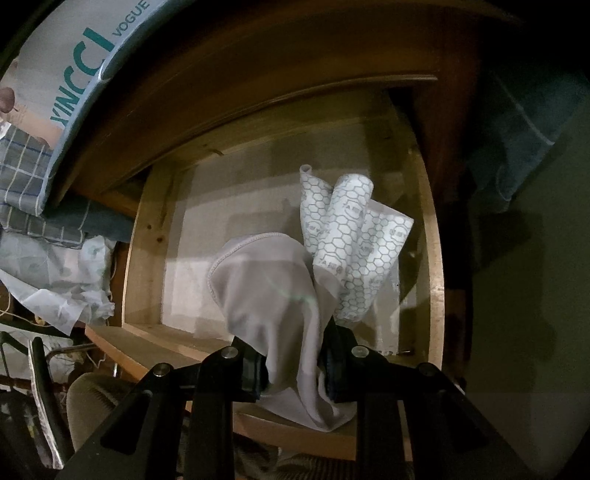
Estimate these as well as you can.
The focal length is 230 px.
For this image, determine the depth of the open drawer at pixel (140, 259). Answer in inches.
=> 11.1 in
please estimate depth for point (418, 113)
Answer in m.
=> 0.143 m
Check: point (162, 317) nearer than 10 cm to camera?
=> no
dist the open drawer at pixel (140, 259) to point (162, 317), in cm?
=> 9.7 cm
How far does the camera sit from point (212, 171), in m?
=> 0.333 m
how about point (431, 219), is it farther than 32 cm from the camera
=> no
